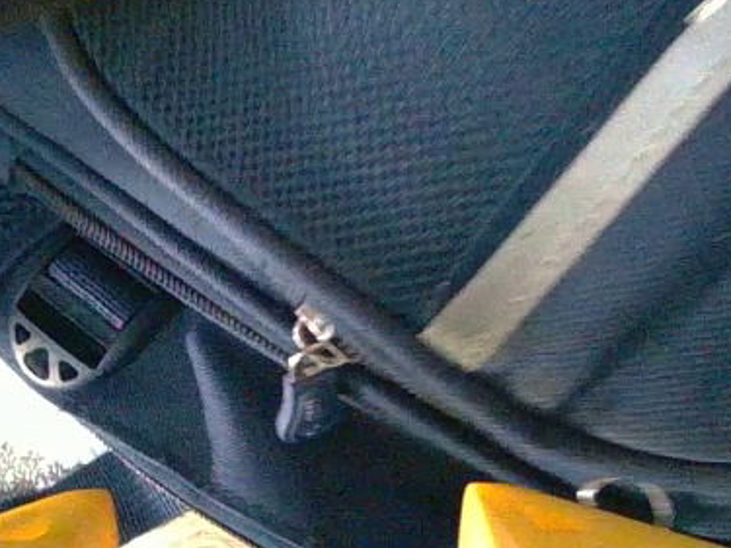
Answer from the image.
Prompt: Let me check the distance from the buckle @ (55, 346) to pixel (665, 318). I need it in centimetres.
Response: 13.1 centimetres.

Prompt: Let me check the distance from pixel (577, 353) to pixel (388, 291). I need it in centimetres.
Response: 2.9 centimetres.

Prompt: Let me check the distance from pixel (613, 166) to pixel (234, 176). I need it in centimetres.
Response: 5.5 centimetres.

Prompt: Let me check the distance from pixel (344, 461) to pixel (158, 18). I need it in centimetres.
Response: 9.1 centimetres.

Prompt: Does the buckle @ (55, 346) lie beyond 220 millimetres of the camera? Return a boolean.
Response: False

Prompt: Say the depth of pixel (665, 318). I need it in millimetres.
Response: 116 millimetres.

